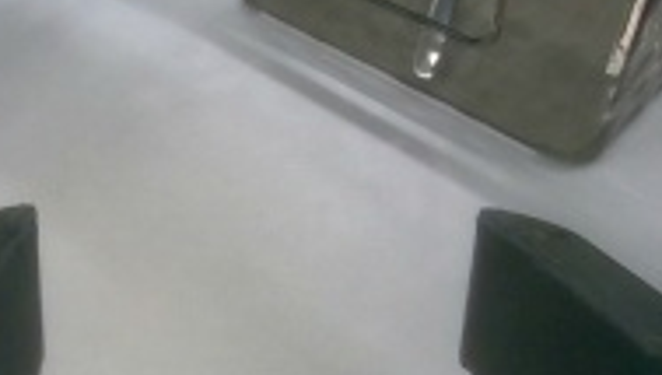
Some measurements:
Query: Does the spot at pixel (562, 54) sit beyond the 540 millimeters mark from the camera? (Y/N)
Result: N
Query: Does the spot at pixel (369, 8) sit beyond the 120 millimeters mark from the camera? (Y/N)
Result: Y
Query: Does the spot at pixel (604, 148) sit beyond the 400 millimeters mark from the camera? (Y/N)
Result: N
Query: Does the spot at pixel (246, 75) sit beyond the 600 millimeters mark from the camera? (Y/N)
Result: N
